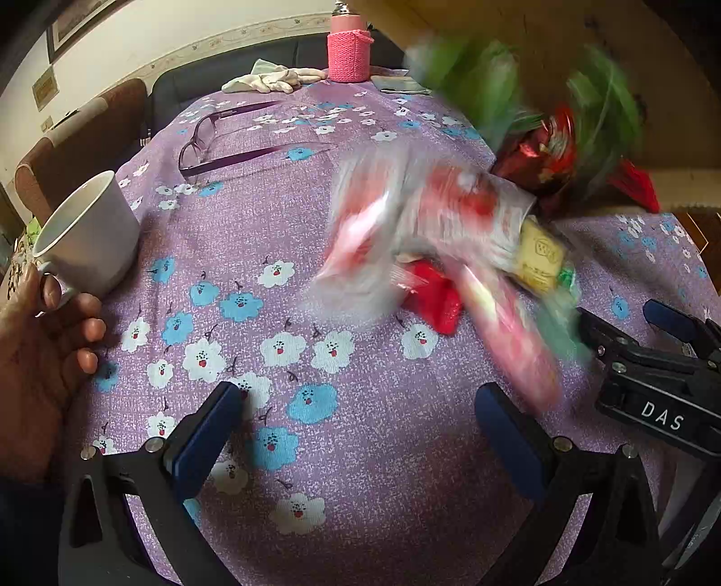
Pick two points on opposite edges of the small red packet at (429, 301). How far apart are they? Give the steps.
True size ~ 2.3 cm
Edges: (418, 314), (450, 279)
Apparent size = sqrt((450 - 418)**2 + (314 - 279)**2) = 47 px
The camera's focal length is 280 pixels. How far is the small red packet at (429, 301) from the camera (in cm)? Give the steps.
Distance = focal length * true size / apparent size = 280 * 2.3 / 47 = 13.7 cm
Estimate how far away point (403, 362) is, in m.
0.12
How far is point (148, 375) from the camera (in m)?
0.11
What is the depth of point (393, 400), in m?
0.11
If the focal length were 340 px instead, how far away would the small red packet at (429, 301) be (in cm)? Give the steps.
Distance = focal length * true size / apparent size = 340 * 2.3 / 47 = 16.6 cm
